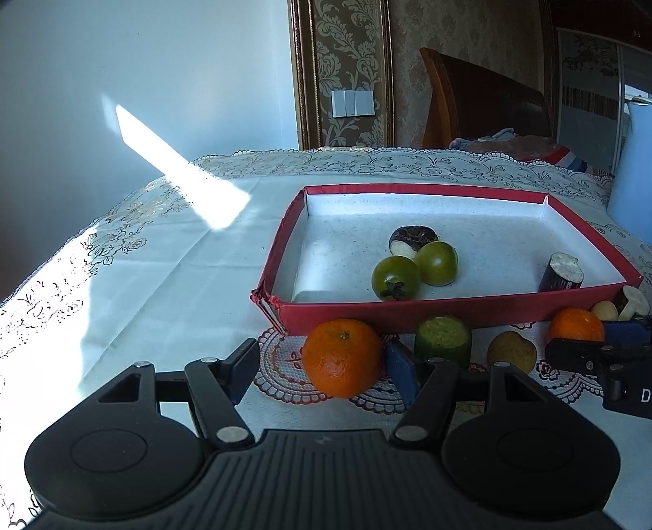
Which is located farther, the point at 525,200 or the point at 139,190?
the point at 139,190

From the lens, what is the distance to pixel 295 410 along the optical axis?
0.147 meters

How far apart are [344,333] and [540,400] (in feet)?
0.325

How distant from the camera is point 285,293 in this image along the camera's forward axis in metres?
0.213

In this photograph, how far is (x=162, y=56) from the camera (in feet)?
1.885

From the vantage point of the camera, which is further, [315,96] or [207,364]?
[315,96]

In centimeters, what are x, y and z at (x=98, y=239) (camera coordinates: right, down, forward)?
(-31.1, -4.5, 34.0)

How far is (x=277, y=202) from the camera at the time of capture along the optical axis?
0.388m

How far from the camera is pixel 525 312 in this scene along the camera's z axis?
17.1cm

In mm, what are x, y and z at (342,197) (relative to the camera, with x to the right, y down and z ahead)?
(23, -81, 327)

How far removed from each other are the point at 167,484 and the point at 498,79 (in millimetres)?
1992

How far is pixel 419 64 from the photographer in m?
1.020

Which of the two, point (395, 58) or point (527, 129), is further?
point (527, 129)

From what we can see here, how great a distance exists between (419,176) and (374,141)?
630 millimetres

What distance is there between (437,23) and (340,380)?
152.9cm

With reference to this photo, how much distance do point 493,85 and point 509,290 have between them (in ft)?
5.488

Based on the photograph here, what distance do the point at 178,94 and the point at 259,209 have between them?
22.85 inches

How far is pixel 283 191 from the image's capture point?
1.382 feet

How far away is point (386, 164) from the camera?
0.528 m

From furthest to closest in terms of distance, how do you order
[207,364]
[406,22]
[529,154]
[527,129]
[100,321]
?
[527,129] → [529,154] → [406,22] → [100,321] → [207,364]

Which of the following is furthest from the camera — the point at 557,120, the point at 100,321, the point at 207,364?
the point at 557,120

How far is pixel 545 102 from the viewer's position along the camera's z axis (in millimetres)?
1838

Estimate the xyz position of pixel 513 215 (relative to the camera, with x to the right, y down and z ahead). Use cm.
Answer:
(23.4, -6.8, 31.7)
